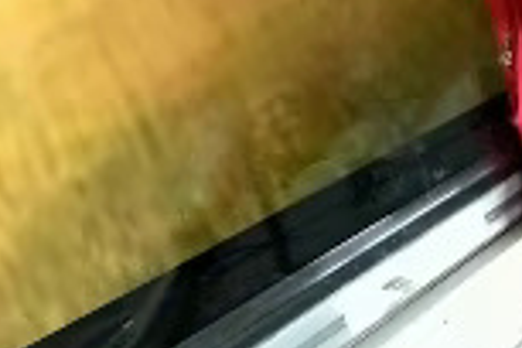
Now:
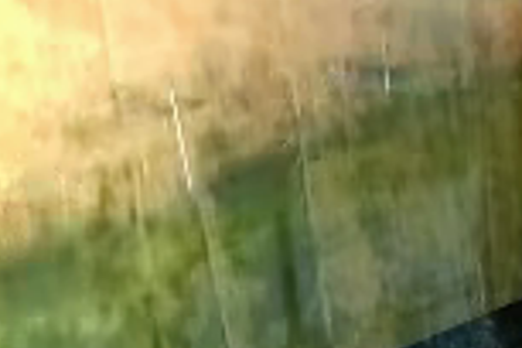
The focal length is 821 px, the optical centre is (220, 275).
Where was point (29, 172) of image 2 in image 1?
out of view
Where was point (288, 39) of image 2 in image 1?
out of view
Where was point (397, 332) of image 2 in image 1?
[310, 172]
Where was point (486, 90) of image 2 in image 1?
out of view
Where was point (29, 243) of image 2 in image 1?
out of view
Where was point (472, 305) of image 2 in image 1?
[398, 130]
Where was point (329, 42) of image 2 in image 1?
out of view
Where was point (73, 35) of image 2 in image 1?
out of view
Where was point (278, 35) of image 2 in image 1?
out of view
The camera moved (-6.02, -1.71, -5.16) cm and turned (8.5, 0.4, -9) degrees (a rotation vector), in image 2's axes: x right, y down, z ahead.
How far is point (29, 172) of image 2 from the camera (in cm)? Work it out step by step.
Match in image 1: out of view, so can't triangulate
Depth ≈ 34.1 cm
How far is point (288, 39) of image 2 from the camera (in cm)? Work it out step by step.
Match in image 1: out of view, so can't triangulate
Depth ≈ 43.1 cm
